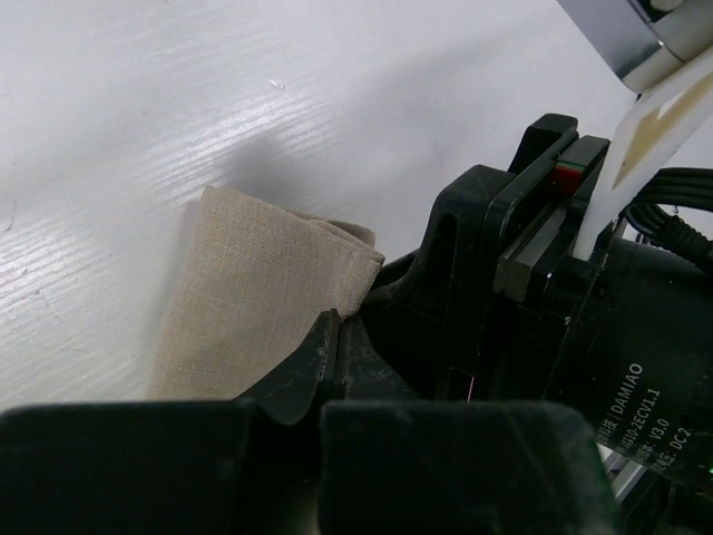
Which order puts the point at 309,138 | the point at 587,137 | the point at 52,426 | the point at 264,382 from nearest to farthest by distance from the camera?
the point at 52,426 < the point at 264,382 < the point at 587,137 < the point at 309,138

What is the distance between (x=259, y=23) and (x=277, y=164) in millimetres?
65

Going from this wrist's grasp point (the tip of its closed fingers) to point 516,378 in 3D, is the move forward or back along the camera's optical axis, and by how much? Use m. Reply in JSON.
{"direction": "back", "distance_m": 0.043}

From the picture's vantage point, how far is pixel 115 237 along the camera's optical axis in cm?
18.0

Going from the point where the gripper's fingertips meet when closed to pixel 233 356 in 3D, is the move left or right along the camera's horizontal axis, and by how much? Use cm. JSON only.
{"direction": "left", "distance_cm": 4.3}

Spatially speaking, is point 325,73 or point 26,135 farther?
point 325,73

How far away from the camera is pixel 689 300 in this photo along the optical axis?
0.334ft

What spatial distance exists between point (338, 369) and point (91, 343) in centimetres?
13.6

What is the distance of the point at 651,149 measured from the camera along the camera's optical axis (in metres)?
0.090

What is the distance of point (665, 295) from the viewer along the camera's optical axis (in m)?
0.103

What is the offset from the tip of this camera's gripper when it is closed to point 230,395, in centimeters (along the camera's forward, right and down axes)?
(2.2, -4.5, 3.2)

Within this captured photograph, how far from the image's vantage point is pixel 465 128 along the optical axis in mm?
263

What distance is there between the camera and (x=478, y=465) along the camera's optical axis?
31 millimetres

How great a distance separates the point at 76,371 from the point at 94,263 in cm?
4.5

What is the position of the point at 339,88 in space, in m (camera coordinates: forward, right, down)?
(0.223, -0.011, -0.095)

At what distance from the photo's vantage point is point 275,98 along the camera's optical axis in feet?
0.681

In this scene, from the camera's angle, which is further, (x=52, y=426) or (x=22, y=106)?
(x=22, y=106)

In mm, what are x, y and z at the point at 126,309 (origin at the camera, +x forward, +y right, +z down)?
(184, -99, 15)

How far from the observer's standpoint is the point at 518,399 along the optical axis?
10.9 centimetres

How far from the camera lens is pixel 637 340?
102 mm

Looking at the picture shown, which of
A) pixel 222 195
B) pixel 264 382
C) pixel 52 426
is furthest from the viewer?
pixel 222 195

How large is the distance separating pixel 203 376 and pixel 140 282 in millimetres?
51

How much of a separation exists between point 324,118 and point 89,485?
212 mm

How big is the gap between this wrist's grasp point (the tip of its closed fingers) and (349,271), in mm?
22

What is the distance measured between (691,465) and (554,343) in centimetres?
4.5

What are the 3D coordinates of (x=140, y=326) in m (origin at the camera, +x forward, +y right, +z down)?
(0.187, -0.094, 0.023)

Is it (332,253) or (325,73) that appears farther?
(325,73)
